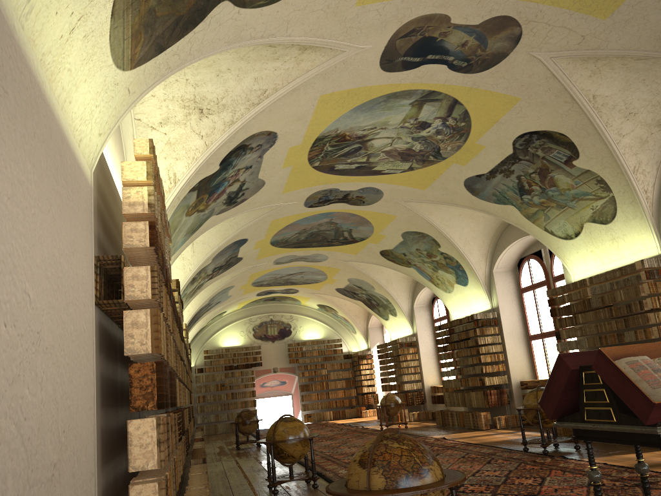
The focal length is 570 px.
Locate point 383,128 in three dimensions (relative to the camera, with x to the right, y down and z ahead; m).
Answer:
(1.20, -2.99, 13.09)

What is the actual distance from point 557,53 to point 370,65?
10.9 ft

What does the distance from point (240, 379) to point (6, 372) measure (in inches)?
1254

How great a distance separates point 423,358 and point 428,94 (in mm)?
17450

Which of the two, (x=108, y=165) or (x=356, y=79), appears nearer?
(x=108, y=165)

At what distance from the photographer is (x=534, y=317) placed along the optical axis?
761 inches

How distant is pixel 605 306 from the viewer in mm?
14330

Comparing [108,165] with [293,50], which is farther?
[293,50]

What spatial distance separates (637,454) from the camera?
261 inches

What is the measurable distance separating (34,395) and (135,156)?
11.9ft

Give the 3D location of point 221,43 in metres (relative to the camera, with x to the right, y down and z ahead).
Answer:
(-1.37, -2.70, 7.16)

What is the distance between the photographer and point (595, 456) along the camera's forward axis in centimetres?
1140

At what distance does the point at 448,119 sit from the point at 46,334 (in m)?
10.8

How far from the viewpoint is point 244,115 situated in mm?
9935

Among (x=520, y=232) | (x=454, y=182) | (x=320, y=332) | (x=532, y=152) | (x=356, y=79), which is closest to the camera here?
(x=356, y=79)

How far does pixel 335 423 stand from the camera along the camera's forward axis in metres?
30.6

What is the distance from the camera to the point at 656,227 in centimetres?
1276

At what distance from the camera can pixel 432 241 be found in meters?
20.2

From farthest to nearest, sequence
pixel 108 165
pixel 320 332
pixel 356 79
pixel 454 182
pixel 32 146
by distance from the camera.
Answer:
pixel 320 332 > pixel 454 182 > pixel 356 79 > pixel 108 165 > pixel 32 146

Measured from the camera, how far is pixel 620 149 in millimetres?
12093

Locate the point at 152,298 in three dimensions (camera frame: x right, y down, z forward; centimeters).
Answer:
(-186, 41, 599)

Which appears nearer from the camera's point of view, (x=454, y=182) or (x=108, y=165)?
(x=108, y=165)

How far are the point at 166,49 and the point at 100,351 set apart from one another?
3346 millimetres
